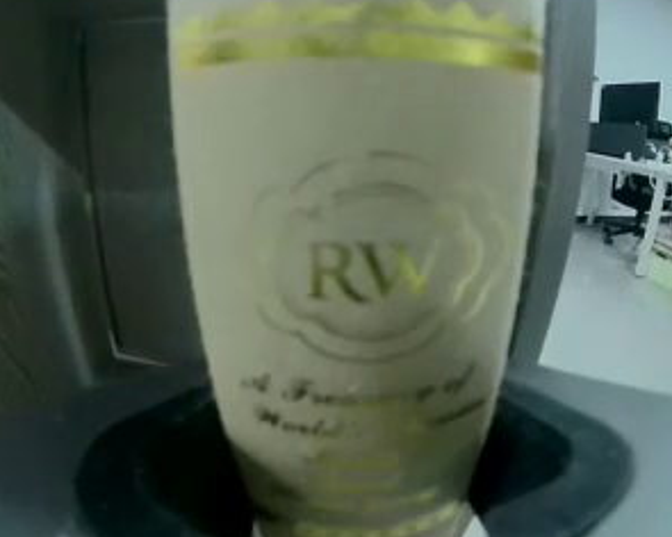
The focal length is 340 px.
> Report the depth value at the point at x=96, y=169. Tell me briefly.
Looking through the camera, the point at x=96, y=169 is about 8.5 in away.
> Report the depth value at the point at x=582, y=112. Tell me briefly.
Looking through the camera, the point at x=582, y=112 is about 2.8 in away.
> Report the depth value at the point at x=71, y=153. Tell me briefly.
Looking through the camera, the point at x=71, y=153 is about 7.8 in away.
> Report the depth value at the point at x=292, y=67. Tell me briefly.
Looking through the camera, the point at x=292, y=67 is about 1.6 in away.
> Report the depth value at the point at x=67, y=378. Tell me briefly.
Looking through the camera, the point at x=67, y=378 is about 8.6 in away.
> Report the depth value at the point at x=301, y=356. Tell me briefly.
Looking through the camera, the point at x=301, y=356 is about 2.3 in away.
